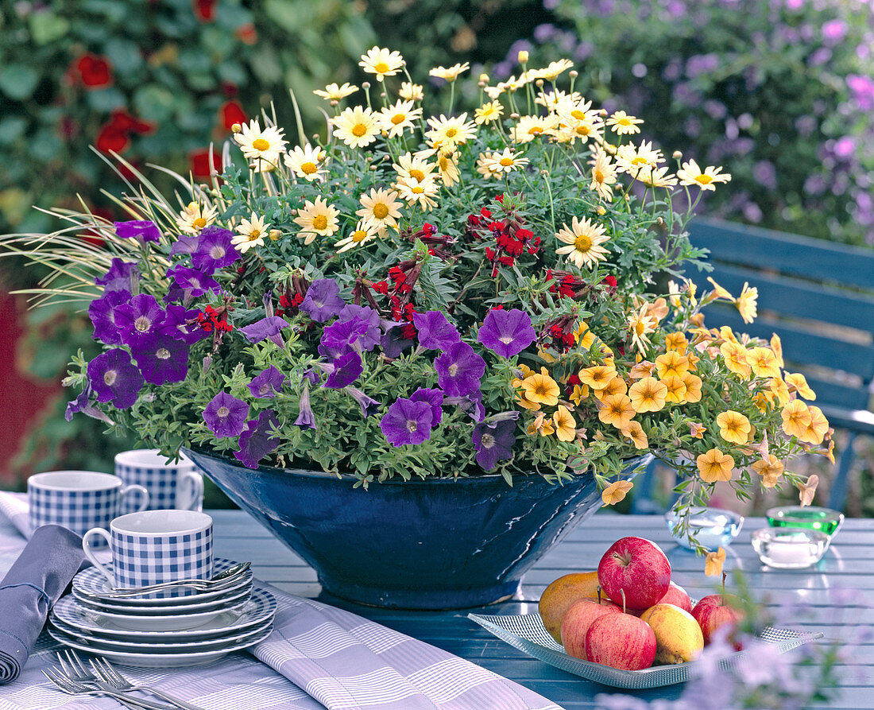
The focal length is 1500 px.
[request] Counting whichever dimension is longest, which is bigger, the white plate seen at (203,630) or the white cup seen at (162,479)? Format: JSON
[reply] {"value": "white plate"}
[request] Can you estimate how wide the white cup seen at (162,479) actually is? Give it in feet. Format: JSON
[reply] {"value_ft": 0.2}
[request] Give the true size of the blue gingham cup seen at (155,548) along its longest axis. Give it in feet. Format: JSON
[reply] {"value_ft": 0.4}
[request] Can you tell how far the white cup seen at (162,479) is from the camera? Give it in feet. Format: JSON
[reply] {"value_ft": 5.5}
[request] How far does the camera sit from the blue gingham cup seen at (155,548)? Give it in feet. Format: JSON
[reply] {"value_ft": 4.2}
